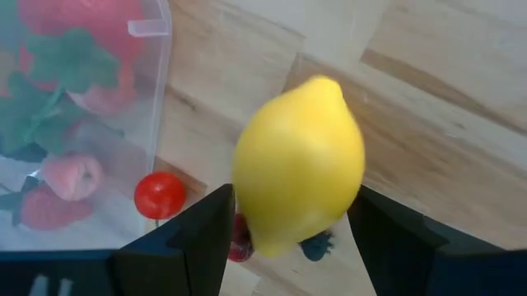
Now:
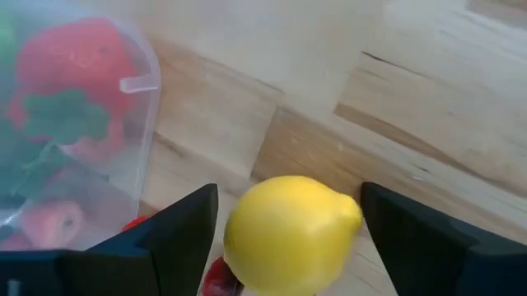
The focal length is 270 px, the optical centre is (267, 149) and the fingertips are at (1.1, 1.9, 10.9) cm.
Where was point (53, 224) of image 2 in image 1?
[74, 177]
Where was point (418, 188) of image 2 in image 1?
[450, 146]
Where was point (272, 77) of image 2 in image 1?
[293, 21]
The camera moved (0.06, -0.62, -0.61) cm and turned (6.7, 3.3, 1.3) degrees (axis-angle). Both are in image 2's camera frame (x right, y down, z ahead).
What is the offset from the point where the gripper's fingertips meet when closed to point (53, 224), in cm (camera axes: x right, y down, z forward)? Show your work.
Same point in image 1: (74, 177)
Lens distortion: small
Corrected for the turn = (74, 177) rotated by (-6.7, -3.3, -1.3) degrees = (46, 216)
Shift in y = 216 - 224 = -8 px, too small to triangulate
Depth ~ 17.4 cm
Right of the camera ~ -14.0 cm
Down from the camera ~ 4.9 cm
Offset = (right, down, depth) - fingertips = (-14.0, 4.9, 17.4) - (1.1, 1.9, 10.9) = (-15.1, 3.0, 6.5) cm
If I closed now, would that point be between the fingertips? no
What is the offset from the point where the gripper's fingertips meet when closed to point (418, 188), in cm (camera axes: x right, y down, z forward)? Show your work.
Same point in image 1: (450, 146)
Lens distortion: small
Corrected for the turn = (450, 146) rotated by (-6.7, -3.3, -1.3) degrees = (429, 173)
Shift in y = 173 - 188 = -15 px
Pixels from centre = 173 - 149 = 24 px
Depth = (focal length * move down - pixels from centre * move ahead) / shift = (270 * (-0.62) - 24 * (-0.61)) / (-15) = (-167.4 - (-14.64)) / (-15) = -152.76 / (-15) = 10.2 cm
Right of the camera = (x - centre x) * depth / focal length = (418 - 267) * 10.2 / 270 = 5.7 cm
Down from the camera = (y - centre y) * depth / focal length = (188 - 149) * 10.2 / 270 = 1.5 cm
Offset = (right, down, depth) - fingertips = (5.7, 1.5, 10.2) - (1.1, 1.9, 10.9) = (4.6, -0.4, -0.7) cm
If I closed now, would that point be between the fingertips? maybe
